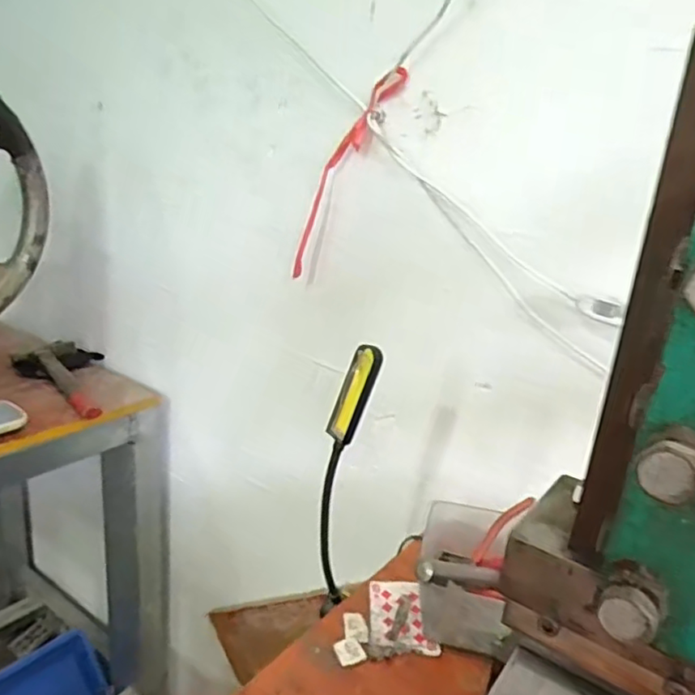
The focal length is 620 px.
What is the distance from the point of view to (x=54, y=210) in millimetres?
909

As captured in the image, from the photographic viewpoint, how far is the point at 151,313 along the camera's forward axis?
1.04 meters

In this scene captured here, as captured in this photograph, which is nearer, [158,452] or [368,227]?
[368,227]

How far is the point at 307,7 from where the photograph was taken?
712 mm

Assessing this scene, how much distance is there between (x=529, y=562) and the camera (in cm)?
29.1

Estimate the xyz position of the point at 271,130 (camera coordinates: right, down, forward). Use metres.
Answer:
(-0.090, -0.257, 0.729)

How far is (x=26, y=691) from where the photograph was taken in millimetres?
1133

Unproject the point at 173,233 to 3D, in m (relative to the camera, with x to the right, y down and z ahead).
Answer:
(-0.279, -0.183, 0.993)

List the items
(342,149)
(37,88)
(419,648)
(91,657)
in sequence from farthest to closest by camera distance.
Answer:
1. (91,657)
2. (37,88)
3. (342,149)
4. (419,648)

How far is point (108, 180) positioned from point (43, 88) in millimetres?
155

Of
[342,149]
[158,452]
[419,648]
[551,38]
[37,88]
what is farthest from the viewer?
[158,452]

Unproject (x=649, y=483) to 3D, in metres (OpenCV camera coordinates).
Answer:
(0.089, 0.040, 0.181)

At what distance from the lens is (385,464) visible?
74.2cm

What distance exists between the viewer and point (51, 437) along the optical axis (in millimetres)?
842

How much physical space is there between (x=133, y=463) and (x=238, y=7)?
2.208 feet

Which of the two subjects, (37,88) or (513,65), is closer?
(513,65)

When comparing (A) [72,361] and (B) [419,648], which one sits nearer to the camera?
(B) [419,648]

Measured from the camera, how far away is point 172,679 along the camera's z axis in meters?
1.12

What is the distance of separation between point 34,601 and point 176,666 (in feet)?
1.35

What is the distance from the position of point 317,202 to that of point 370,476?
33.0cm

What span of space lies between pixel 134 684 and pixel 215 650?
0.502ft

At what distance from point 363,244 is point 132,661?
2.981ft

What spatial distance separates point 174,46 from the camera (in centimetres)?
97.7
